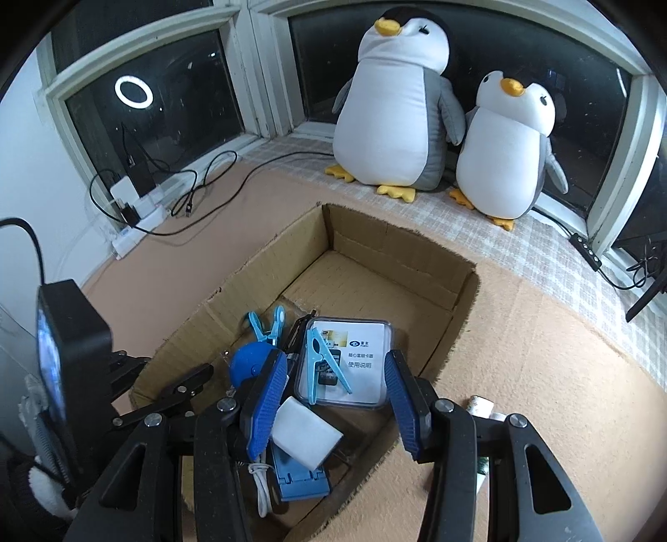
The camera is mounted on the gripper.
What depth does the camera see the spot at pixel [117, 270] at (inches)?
It's 13.1 inches away.
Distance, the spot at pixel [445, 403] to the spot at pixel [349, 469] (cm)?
Straight line: 12.9 centimetres.
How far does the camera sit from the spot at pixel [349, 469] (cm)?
Looks like 15.8 centimetres.
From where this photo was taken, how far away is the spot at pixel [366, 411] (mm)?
Its depth is about 185 millimetres.
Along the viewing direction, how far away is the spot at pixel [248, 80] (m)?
Looks like 0.416 metres.
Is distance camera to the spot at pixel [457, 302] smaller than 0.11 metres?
Nope.
